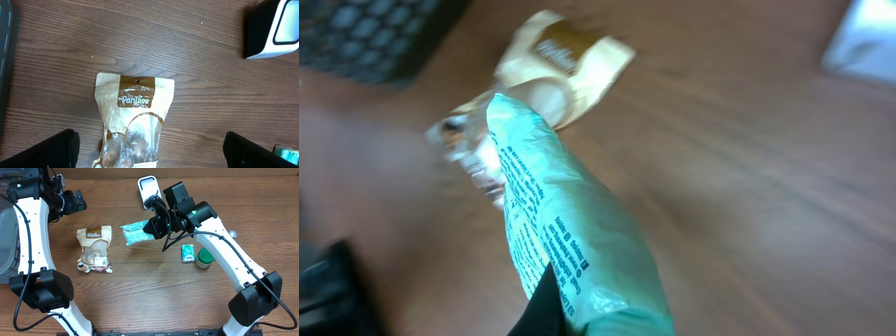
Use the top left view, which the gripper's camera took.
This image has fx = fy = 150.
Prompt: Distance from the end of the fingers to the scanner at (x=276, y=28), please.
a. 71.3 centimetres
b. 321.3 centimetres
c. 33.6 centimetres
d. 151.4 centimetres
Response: c

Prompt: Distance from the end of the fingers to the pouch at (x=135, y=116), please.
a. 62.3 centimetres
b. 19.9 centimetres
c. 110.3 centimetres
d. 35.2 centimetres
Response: b

